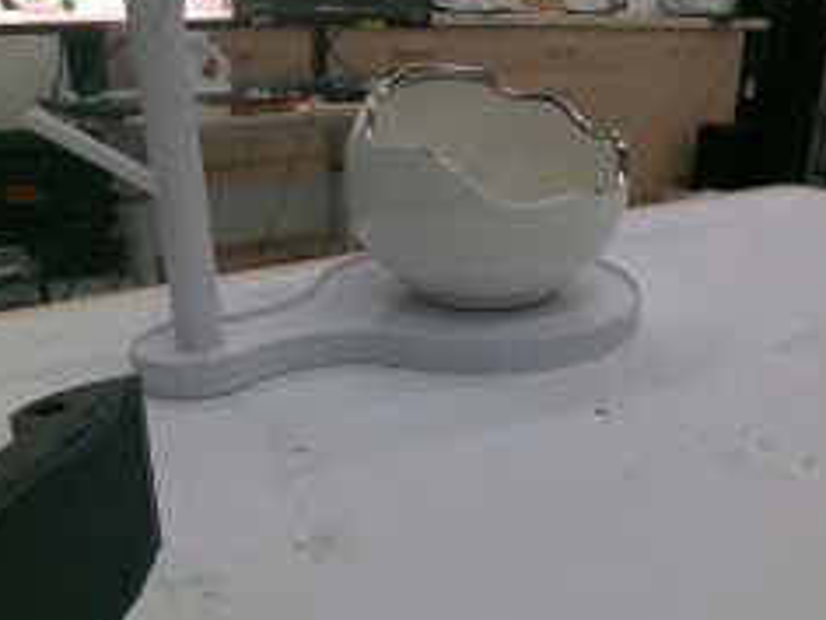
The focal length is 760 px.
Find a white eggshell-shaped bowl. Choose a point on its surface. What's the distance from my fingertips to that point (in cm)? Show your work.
Where the fingertips would meet: pixel (506, 418), depth: about 11.4 cm
White eggshell-shaped bowl: pixel (530, 183), depth: about 40.4 cm
Ahead = object depth - fingertip depth = 40.4 - 11.4 = 29.0 cm
Right of the fingertips: about 3.7 cm
Down from the fingertips: about -10.5 cm
Distance = sqrt(ahead^2 + right^2 + down^2) = sqrt(29.0^2 + 3.7^2 + (-10.5)^2) = 31.1 cm
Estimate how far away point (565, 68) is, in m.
2.880
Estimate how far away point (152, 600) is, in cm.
19.7
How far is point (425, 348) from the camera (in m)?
0.330
